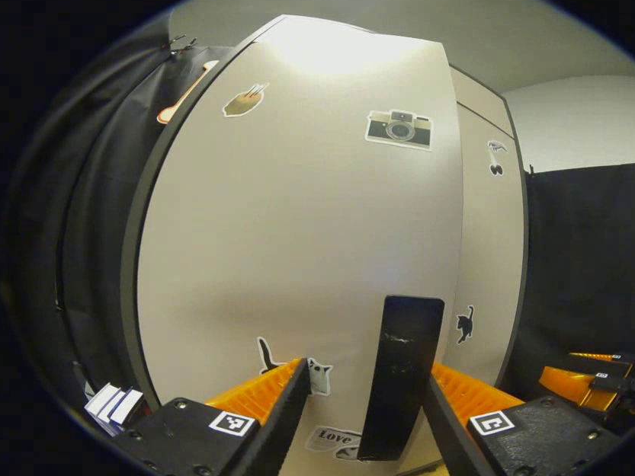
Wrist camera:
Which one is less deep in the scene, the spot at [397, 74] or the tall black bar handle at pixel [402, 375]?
tall black bar handle at pixel [402, 375]
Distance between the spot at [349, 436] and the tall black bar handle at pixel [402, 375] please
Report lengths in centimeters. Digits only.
8.4
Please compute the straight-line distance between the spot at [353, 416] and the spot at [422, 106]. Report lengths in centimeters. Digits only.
28.8
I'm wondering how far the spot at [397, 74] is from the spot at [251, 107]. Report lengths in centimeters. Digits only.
14.5
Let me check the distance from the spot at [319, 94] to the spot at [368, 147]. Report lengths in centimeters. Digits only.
7.8
